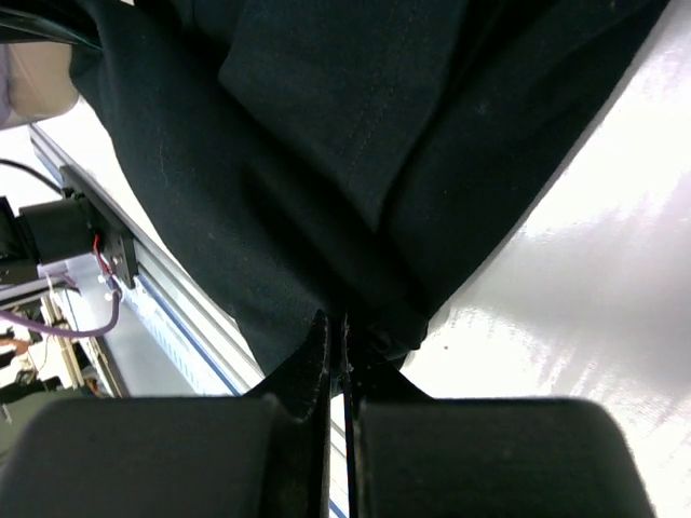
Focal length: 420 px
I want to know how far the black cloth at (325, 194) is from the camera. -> 0.155 meters
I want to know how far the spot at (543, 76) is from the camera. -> 0.096 meters
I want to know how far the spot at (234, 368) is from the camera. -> 0.306 meters
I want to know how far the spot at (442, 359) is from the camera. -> 0.153 meters
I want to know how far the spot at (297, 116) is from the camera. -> 0.151 meters
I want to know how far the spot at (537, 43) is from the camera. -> 0.094 meters
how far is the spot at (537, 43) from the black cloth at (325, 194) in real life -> 0.083 meters
